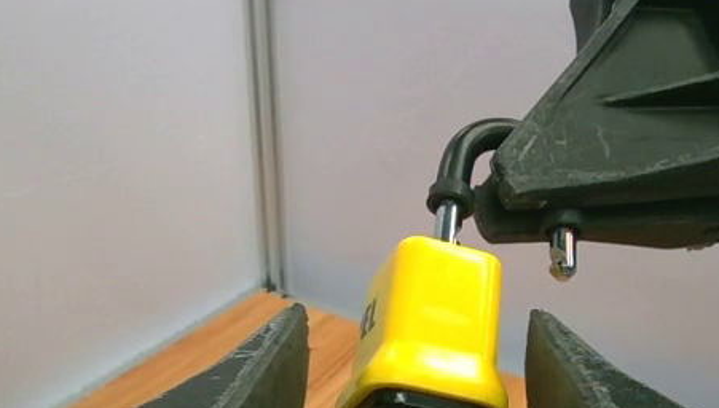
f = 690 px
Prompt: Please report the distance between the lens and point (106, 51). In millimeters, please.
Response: about 775 mm

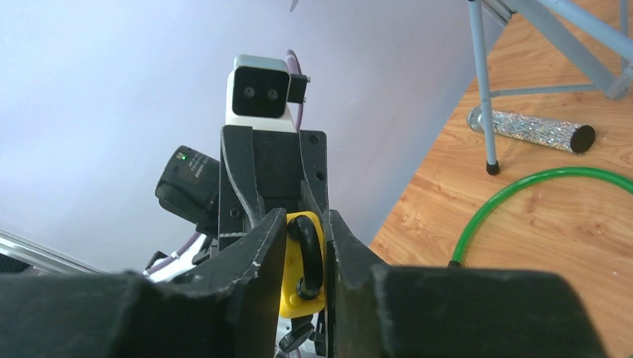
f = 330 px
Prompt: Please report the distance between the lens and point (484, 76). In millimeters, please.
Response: about 433 mm

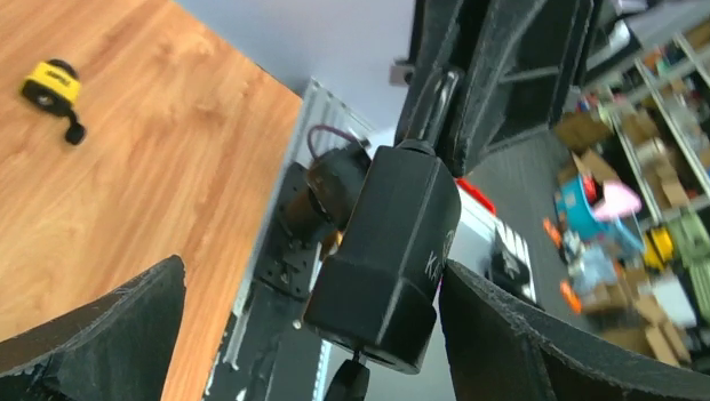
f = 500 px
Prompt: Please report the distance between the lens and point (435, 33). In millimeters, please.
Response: about 161 mm

